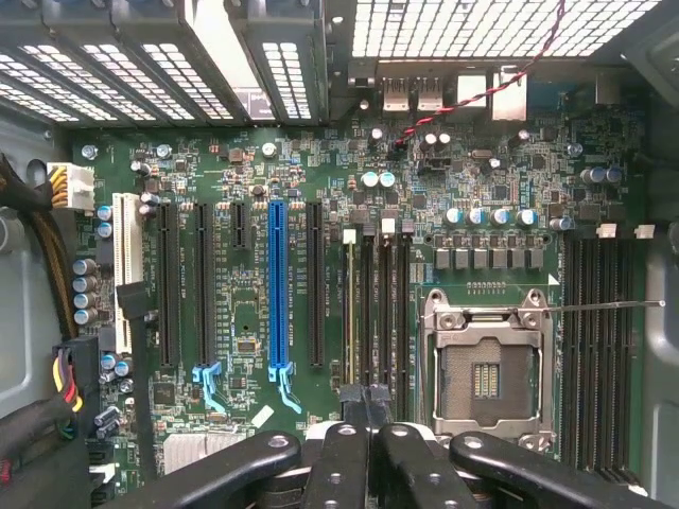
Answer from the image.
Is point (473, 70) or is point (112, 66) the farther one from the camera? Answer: Farther: point (473, 70)
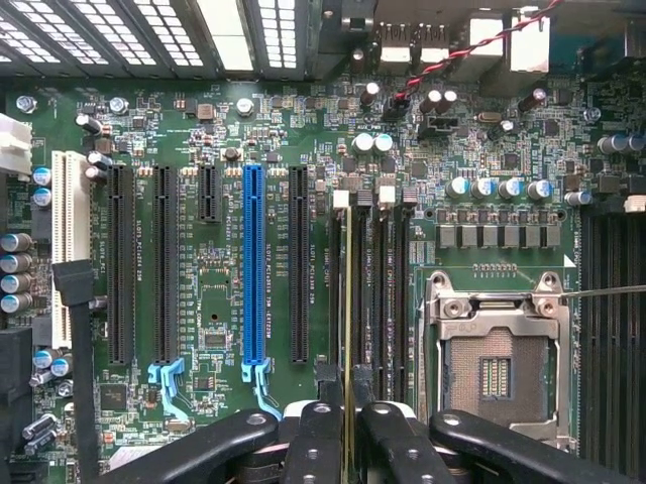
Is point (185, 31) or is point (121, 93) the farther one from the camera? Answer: Farther: point (121, 93)
